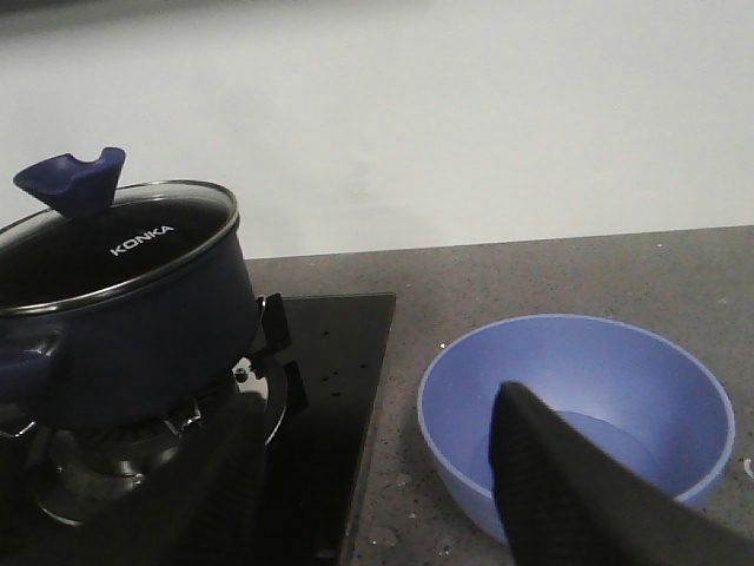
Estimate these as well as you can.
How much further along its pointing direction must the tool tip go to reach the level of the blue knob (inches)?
about 8.8 in
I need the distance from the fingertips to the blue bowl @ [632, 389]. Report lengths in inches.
about 10.5 in
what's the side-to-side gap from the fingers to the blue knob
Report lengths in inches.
6.6 in left
